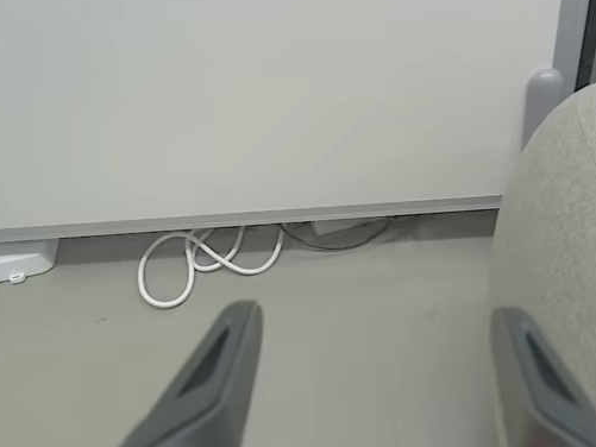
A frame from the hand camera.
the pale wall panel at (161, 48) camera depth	664mm
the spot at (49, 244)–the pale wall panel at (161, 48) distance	367mm
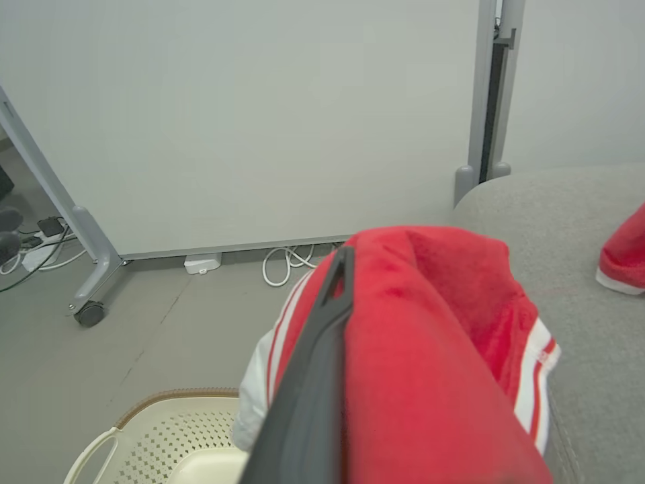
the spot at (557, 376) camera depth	212mm
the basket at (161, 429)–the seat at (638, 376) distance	575mm
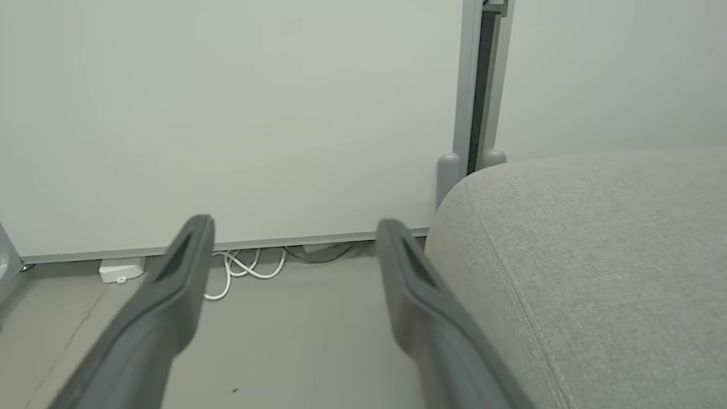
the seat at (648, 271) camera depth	316mm
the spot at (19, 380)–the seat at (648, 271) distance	895mm
